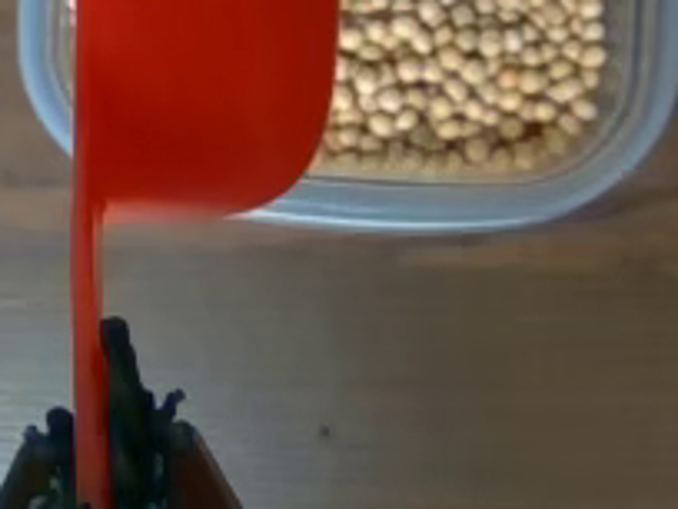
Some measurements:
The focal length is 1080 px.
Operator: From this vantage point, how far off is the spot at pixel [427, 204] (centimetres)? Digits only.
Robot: 27.4
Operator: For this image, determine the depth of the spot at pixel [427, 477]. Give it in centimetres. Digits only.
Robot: 35.4
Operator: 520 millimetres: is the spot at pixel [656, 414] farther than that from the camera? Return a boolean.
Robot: false
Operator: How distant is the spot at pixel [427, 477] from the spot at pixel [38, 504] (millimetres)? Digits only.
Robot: 279
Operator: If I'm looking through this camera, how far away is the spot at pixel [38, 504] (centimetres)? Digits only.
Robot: 8.2
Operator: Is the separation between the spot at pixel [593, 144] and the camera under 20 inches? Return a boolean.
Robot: true
